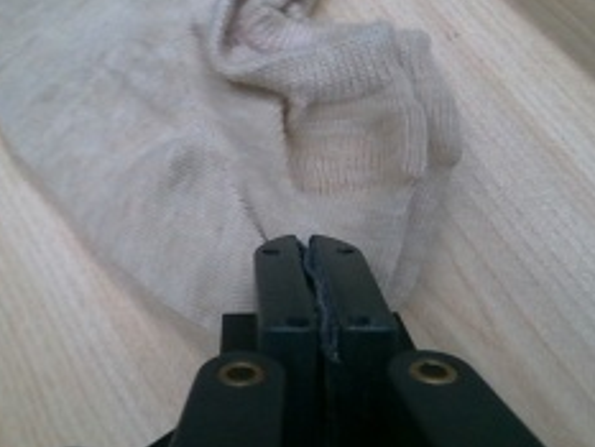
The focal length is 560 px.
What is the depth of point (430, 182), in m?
0.120
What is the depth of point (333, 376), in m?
0.066
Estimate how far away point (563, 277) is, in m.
0.116
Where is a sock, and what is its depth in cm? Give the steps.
Location: (164, 128)
Opposite edges: (1, 132), (460, 132)
Apparent span = 460 − 1 = 459 px
Actual span ≈ 11.3 cm
Distance = focal length × actual span / apparent span = 560 × 11.3 / 459 = 13.8 cm
